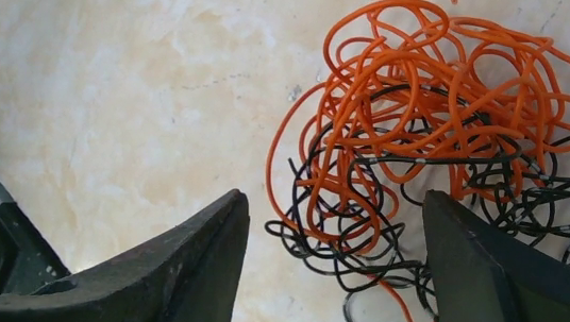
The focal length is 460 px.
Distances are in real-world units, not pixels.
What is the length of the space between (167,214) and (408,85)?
0.533 feet

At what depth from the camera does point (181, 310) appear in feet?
0.31

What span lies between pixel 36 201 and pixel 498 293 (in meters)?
0.34

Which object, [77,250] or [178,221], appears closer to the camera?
[178,221]

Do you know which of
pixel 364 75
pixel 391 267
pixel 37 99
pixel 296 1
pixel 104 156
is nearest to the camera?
pixel 364 75

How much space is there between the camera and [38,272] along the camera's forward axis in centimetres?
32.8

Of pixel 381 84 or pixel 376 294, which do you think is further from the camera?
pixel 376 294

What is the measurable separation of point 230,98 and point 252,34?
3.5 cm

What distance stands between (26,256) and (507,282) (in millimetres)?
341

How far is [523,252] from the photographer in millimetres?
88

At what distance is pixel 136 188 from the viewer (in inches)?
11.08

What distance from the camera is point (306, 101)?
21.5 centimetres

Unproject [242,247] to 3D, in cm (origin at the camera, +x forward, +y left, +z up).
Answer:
(15.0, 1.2, -2.7)

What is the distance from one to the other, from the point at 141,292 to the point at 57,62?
0.32 m

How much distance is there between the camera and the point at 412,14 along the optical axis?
0.19 m

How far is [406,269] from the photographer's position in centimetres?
17.5

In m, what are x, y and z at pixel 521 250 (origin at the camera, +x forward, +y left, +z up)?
(0.088, -0.048, -0.018)

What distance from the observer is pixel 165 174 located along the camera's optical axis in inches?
10.55

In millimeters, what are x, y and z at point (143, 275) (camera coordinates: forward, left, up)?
(85, 24, -20)

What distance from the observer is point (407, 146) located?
0.471 ft

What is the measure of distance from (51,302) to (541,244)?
14.5cm

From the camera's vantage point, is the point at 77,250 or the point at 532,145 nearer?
the point at 532,145

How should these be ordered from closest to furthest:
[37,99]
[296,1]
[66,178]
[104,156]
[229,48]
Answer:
[296,1], [229,48], [104,156], [66,178], [37,99]
